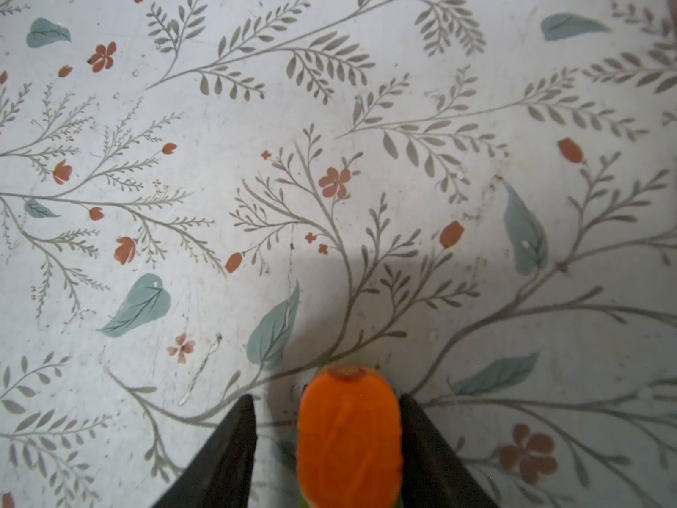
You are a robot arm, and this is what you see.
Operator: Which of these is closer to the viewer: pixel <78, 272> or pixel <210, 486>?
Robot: pixel <210, 486>
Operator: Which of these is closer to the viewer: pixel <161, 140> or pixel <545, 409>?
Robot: pixel <545, 409>
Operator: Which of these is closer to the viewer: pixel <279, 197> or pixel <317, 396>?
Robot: pixel <317, 396>
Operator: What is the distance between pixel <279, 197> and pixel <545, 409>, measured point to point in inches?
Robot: 4.5 inches
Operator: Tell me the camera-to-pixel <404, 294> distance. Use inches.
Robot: 4.1 inches
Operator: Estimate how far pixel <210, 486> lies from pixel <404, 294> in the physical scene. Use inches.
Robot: 2.9 inches
